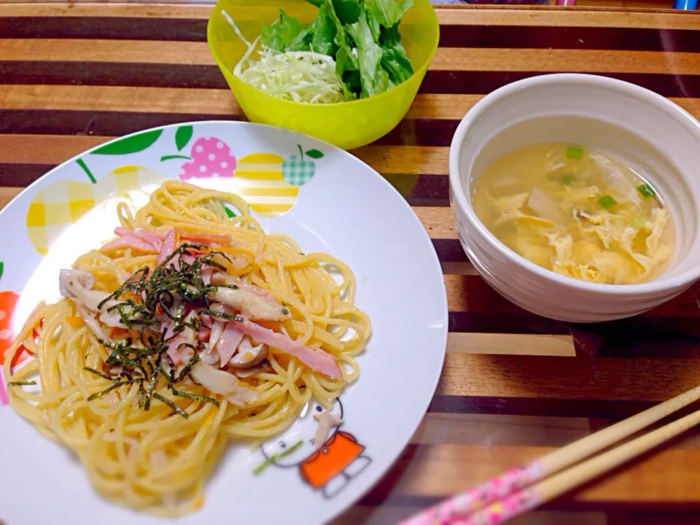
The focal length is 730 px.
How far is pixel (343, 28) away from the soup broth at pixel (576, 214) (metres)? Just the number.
0.180
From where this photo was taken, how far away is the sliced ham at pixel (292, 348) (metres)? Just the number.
0.346
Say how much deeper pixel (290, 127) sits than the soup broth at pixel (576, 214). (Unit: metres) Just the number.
0.067
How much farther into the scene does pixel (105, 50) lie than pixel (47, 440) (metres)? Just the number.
0.157
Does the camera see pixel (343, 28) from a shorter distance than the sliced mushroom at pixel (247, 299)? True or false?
false
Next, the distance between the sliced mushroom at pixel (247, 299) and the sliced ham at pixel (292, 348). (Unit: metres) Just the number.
0.032
